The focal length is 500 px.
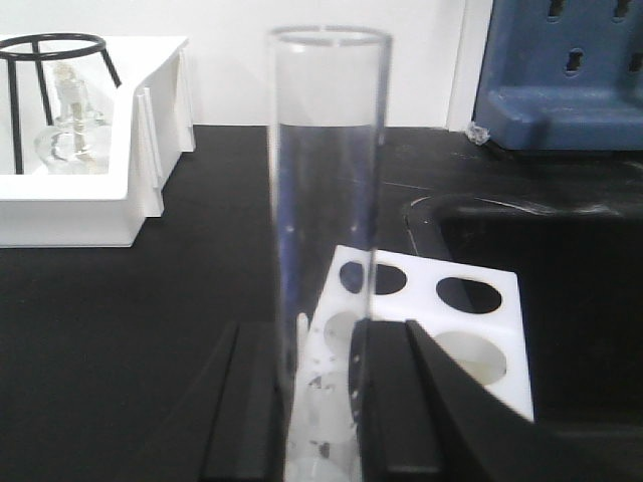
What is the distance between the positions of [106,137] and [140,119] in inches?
3.42

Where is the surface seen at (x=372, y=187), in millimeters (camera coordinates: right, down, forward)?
(9, -7, 90)

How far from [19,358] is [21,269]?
0.09 metres

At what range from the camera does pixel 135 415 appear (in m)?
0.25

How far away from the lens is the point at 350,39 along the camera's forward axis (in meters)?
0.09

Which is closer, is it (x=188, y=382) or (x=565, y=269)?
(x=188, y=382)

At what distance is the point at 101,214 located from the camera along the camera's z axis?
0.35m

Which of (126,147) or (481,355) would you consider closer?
(481,355)

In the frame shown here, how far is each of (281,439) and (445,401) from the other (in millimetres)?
32

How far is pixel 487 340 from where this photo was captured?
161 mm

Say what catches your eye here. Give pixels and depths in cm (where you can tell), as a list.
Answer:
- white rack (472,321): 16.8 cm
- clear glass test tube (327,231)
- black sink (543,281): 45.9 cm

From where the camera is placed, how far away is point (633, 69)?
1.797 feet

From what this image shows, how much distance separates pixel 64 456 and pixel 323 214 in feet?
0.70

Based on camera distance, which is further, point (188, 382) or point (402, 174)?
point (402, 174)

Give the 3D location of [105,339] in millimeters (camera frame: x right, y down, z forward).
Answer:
(-126, 67, 293)

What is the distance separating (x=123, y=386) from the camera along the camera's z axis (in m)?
0.27

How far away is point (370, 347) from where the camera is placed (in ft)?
0.32

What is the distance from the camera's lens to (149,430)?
24.2 cm
